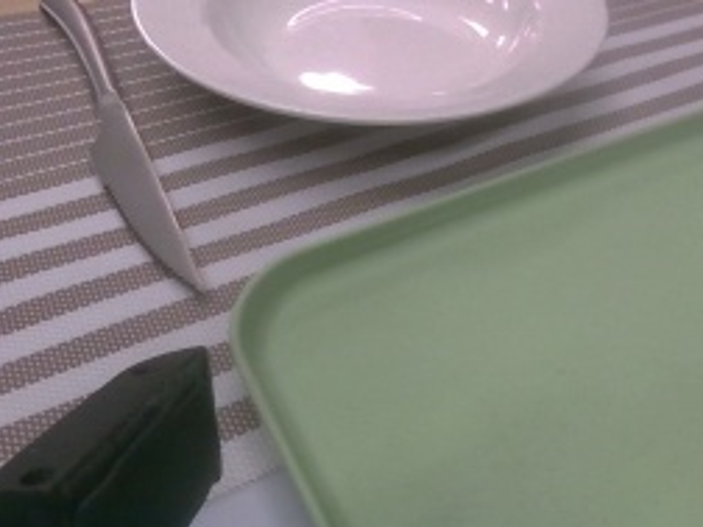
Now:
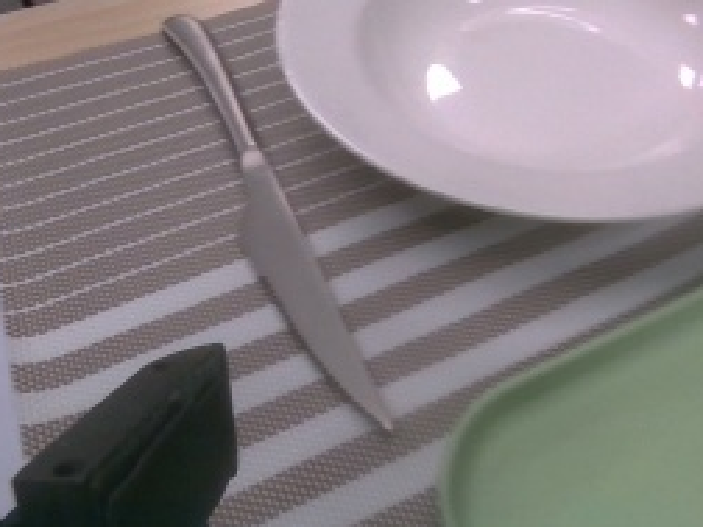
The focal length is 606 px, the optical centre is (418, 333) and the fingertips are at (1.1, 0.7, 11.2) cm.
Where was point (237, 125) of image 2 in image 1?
[99, 77]
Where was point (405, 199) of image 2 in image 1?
[247, 135]
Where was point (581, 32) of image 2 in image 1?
[408, 20]
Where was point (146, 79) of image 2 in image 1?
[21, 44]
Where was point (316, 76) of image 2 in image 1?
[163, 25]
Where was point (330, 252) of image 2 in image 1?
[172, 171]
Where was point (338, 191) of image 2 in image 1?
[188, 129]
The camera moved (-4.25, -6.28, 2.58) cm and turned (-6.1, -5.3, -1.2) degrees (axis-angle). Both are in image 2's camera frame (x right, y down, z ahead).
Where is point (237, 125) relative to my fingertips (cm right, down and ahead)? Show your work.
Match in image 1: (99, 77)
Lens distortion: small
Without the rotation = (99, 77) rotated by (6.1, 5.3, 1.2) degrees = (159, 4)
Disparity in y = 4 - 125 = -121 px
Pixels from centre = 4 - 333 = -329 px
Depth = (focal length * move down - pixels from centre * move ahead) / disparity = (606 * (-6.28) - (-329) * 2.58) / (-121) = (-3805.68 - (-848.82)) / (-121) = -2956.86 / (-121) = 24.4 cm
Right of the camera = (x - centre x) * depth / focal length = (237 - 418) * 24.4 / 606 = -7.3 cm
Down from the camera = (y - centre y) * depth / focal length = (125 - 333) * 24.4 / 606 = -8.4 cm
Offset = (right, down, depth) - fingertips = (-7.3, -8.4, 24.4) - (1.1, 0.7, 11.2) = (-8.4, -9.1, 13.2) cm
Between the fingers? no
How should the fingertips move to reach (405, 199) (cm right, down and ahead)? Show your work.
Match in image 1: (247, 135)
Lens distortion: small
Without the rotation = (247, 135) rotated by (6.1, 5.3, 1.2) degrees = (305, 63)
Disparity in y = 63 - 199 = -136 px
Pixels from centre = 63 - 333 = -270 px
Depth = (focal length * move down - pixels from centre * move ahead) / disparity = (606 * (-6.28) - (-270) * 2.58) / (-136) = (-3805.68 - (-696.6)) / (-136) = -3109.08 / (-136) = 22.9 cm
Right of the camera = (x - centre x) * depth / focal length = (405 - 418) * 22.9 / 606 = -0.5 cm
Down from the camera = (y - centre y) * depth / focal length = (199 - 333) * 22.9 / 606 = -5.1 cm
Offset = (right, down, depth) - fingertips = (-0.5, -5.1, 22.9) - (1.1, 0.7, 11.2) = (-1.6, -5.8, 11.7) cm
Between the fingers? no
